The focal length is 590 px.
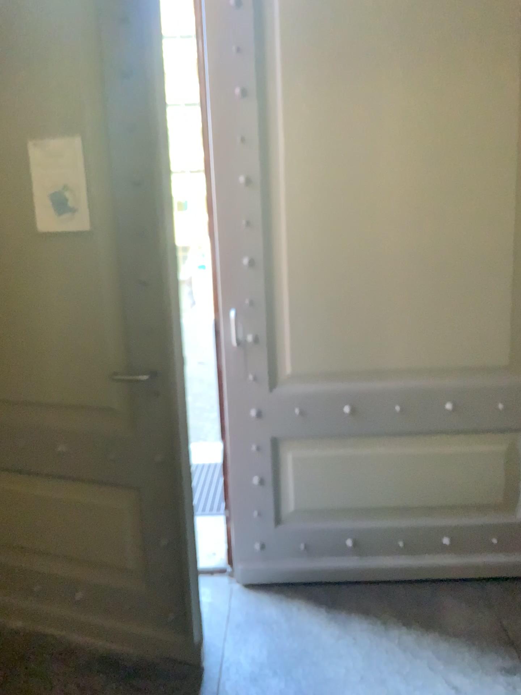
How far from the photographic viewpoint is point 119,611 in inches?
85.1

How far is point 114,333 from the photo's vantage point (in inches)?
76.8

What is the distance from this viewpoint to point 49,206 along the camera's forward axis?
1.94m

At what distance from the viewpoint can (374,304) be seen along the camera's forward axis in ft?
7.50

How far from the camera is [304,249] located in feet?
7.38

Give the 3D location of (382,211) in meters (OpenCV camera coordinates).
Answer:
(0.46, -0.48, 2.21)

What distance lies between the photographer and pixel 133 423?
198cm

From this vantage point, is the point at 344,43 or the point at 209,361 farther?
the point at 209,361

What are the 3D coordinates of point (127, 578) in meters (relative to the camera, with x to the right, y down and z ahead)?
(-0.48, 0.87, 2.14)

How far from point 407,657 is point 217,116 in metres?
2.03

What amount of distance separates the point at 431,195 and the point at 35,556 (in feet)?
6.73

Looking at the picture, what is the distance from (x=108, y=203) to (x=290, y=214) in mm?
700

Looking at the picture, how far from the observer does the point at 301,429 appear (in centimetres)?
239

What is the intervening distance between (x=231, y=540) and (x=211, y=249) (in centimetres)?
125

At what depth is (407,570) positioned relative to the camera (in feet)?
8.06

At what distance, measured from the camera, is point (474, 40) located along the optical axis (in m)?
2.08

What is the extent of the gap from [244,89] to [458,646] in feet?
7.02

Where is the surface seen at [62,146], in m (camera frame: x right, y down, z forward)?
(-0.63, -0.62, 1.87)

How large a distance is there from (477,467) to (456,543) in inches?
13.5

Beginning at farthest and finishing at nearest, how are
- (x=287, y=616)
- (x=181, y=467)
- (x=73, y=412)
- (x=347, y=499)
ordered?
(x=347, y=499) > (x=287, y=616) > (x=73, y=412) > (x=181, y=467)

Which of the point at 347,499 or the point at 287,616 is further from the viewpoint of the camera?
the point at 347,499

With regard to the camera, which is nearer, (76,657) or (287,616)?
(76,657)

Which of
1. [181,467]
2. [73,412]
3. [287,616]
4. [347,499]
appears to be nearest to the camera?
[181,467]
